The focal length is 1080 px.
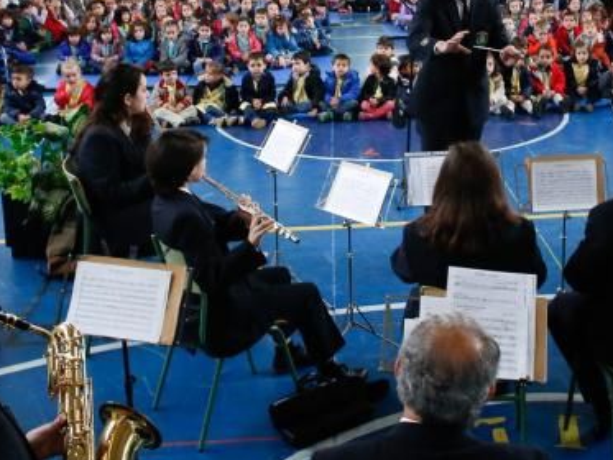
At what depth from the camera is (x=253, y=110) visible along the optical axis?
12.4 metres

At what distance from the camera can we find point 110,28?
15.8m

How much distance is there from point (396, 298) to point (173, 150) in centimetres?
227

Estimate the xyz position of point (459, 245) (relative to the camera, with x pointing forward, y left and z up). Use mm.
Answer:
(4911, -698, -69)

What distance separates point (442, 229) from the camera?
4944mm

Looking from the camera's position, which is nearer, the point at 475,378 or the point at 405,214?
the point at 475,378

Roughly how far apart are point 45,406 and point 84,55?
10.6 m

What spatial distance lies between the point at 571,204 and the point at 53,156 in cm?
373

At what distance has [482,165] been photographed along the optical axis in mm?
4920

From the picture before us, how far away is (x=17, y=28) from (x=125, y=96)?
11306 mm

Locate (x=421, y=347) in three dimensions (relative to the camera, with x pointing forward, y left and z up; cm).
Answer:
(289, -31, -31)

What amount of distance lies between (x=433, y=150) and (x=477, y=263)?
3.04m

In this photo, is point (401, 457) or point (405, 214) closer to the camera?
point (401, 457)

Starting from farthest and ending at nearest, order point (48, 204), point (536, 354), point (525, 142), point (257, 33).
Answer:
point (257, 33)
point (525, 142)
point (48, 204)
point (536, 354)

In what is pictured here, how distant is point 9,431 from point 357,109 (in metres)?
9.64

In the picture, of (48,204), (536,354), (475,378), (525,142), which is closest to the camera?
(475,378)

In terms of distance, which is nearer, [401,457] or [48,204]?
[401,457]

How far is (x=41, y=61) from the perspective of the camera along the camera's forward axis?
55.9 ft

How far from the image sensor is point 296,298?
5.74 metres

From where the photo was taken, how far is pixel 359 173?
5888 millimetres

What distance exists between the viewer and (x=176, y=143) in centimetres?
548

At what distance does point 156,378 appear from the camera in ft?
20.8

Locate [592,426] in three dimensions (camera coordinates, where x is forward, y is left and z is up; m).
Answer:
(5.48, -1.44, -0.98)
